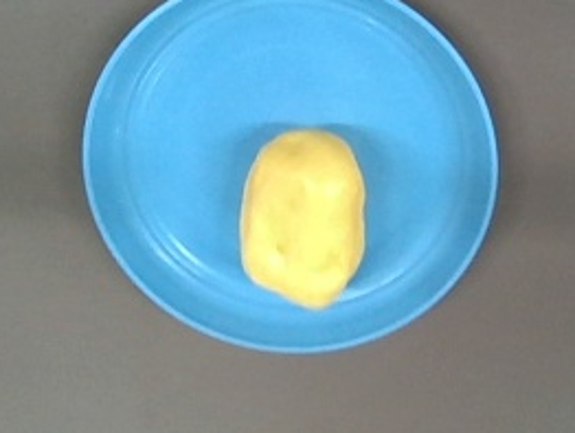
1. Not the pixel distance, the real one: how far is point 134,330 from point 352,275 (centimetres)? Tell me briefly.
The distance of point 134,330 from point 352,275 is about 14.0 centimetres.
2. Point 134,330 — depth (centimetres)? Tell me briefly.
In this image, the depth of point 134,330 is roughly 48.1 centimetres.
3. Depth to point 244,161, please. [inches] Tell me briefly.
Seen from the camera, point 244,161 lies at a depth of 16.9 inches.
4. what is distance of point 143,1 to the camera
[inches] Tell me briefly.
Relative to the camera, point 143,1 sits at a depth of 15.9 inches.
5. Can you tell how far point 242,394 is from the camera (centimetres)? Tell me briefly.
Along the camera's viewing axis, point 242,394 is 49.2 centimetres out.
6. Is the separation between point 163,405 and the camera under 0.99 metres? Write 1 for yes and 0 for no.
1
